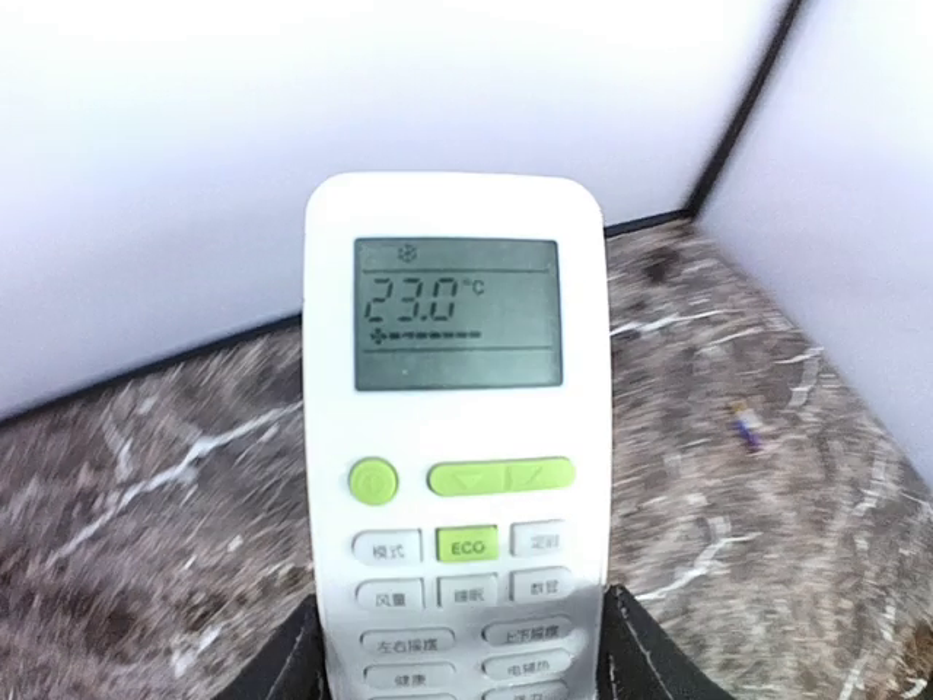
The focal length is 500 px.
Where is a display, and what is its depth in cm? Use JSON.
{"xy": [459, 312], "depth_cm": 8.5}
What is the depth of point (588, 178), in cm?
58.7
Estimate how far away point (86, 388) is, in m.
0.370
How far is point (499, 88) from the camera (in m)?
0.413
